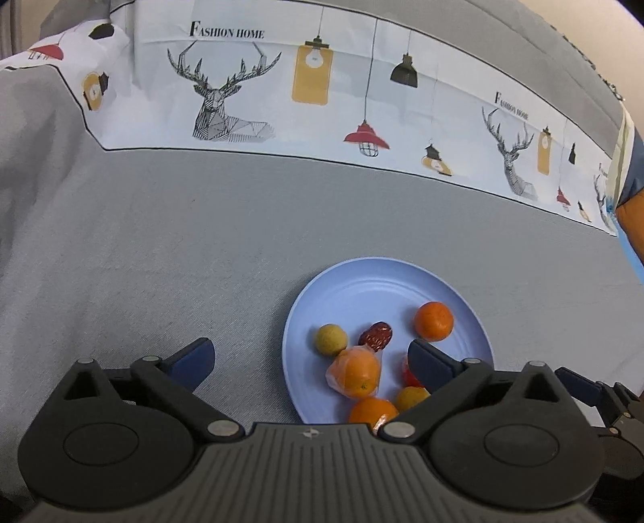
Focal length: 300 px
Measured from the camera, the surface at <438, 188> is 44.7 cm away.
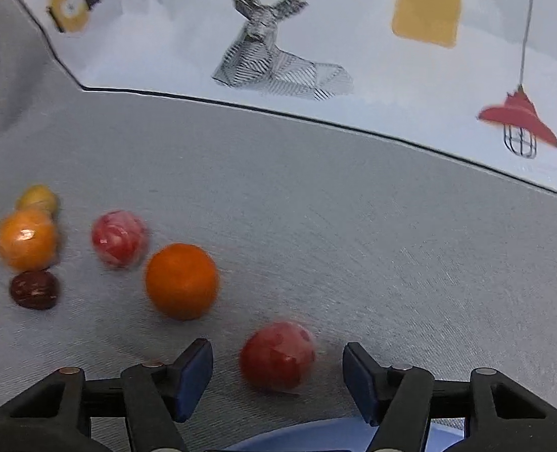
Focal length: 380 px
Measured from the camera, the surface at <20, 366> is 15.9 cm away.
